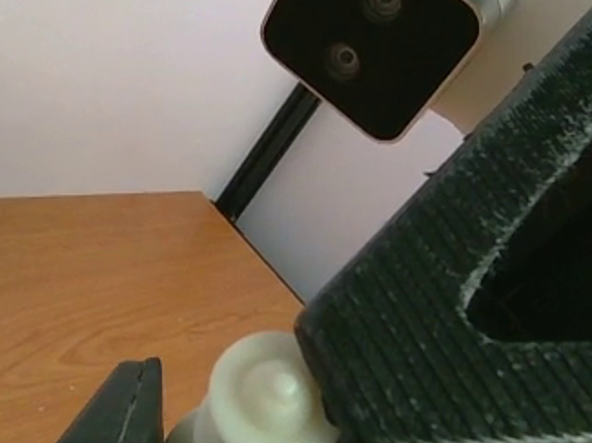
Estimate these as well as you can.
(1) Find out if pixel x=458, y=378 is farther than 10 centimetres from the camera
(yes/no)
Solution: No.
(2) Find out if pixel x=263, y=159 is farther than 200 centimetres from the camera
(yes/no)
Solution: No.
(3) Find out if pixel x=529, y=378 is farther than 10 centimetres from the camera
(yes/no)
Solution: No.
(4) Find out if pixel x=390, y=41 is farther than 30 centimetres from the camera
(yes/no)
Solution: No.
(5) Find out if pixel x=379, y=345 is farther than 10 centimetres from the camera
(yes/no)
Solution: No.
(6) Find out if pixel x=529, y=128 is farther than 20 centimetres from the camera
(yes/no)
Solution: No.
